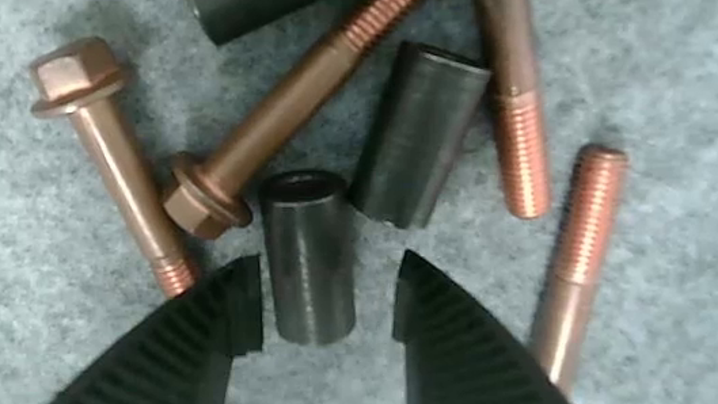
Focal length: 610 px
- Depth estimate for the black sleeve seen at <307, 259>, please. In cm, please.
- Approx. 12.4 centimetres
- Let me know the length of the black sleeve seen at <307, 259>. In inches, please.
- Approx. 1.5 inches
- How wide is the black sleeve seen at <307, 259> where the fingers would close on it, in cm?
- Approx. 1.9 centimetres
